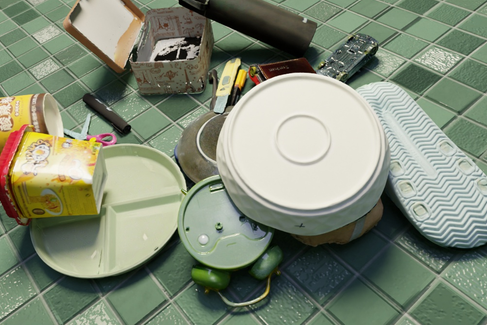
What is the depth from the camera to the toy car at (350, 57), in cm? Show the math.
Opposite edges: (327, 76), (371, 36)
Physical size across the line of sight ≈ 10.2 cm
Size in the image = √((371 − 327)² + (76 − 36)²) = 59 px
Focal length ≈ 440 px
Distance from the camera = focal length × physical size / size in the image = 440 × 10.2 / 59 = 76.1 cm
